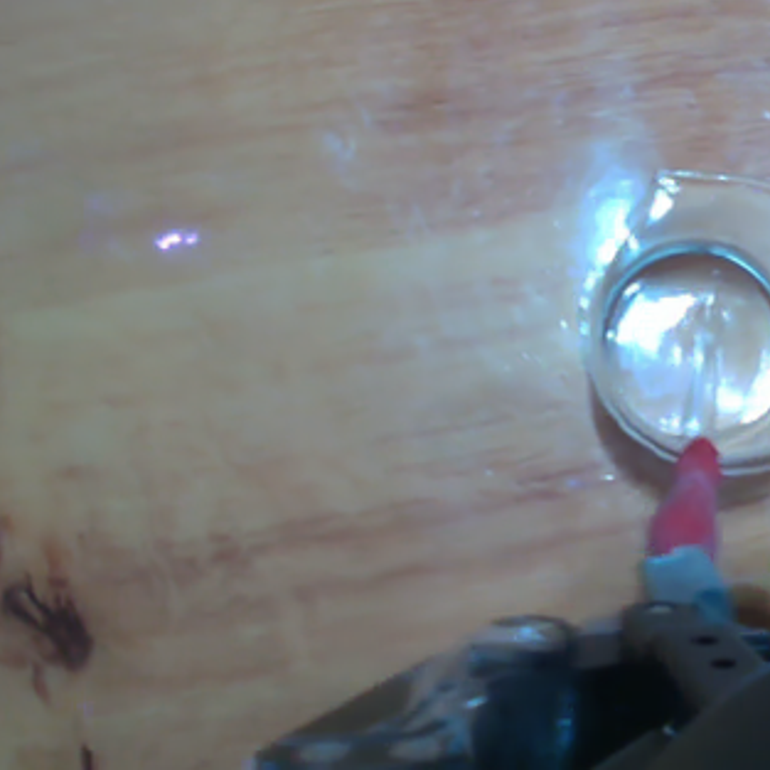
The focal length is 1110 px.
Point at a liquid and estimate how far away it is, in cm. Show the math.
Location: (702, 362)
Opposite edges: (655, 261), (734, 431)
Span in the image = √((734 - 655)² + (431 - 261)²) = 187 px
Real span ≈ 5.8 cm
Depth = focal length · real span / span in the image = 1110 · 5.8 / 187 = 34.4 cm
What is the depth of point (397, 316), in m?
0.36
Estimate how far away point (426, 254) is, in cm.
36.0
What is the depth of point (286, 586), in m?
0.35
